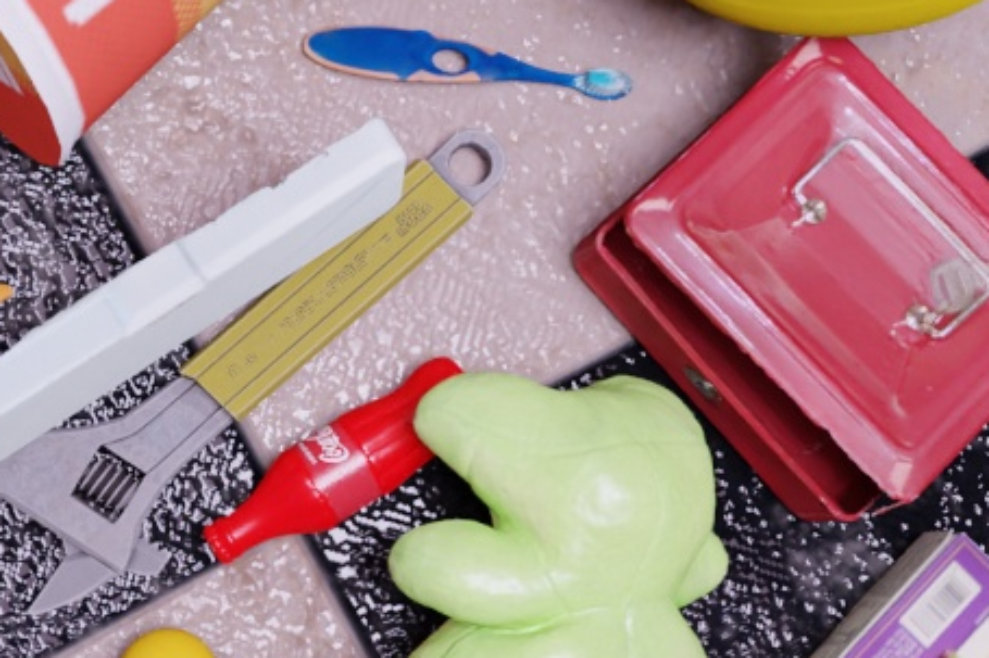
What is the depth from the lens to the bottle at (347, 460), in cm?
78.1
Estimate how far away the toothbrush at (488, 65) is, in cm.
80.3
